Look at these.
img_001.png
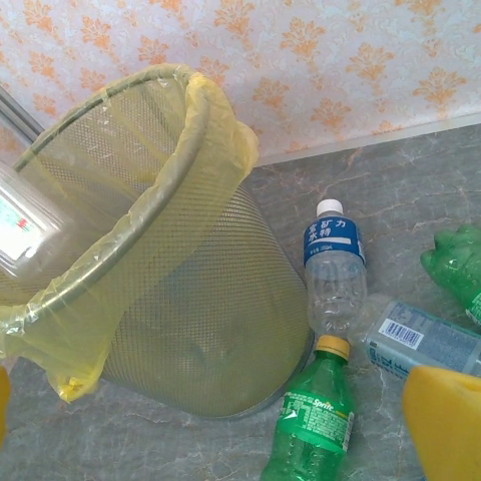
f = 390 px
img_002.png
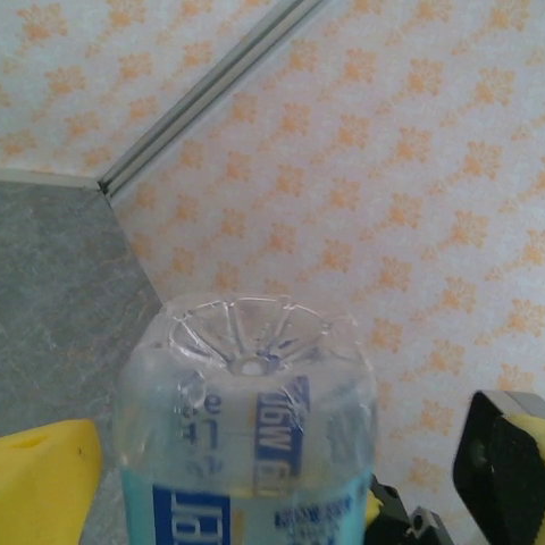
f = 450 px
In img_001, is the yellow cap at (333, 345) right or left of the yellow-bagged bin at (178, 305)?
Right.
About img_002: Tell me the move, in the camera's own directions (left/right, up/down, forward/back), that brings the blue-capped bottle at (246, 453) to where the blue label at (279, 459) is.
0.7 cm right; 0.1 cm down; 0.0 cm forward.
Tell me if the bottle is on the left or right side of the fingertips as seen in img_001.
Right.
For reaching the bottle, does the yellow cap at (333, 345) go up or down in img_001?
Down.
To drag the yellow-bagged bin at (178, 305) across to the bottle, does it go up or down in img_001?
Down.
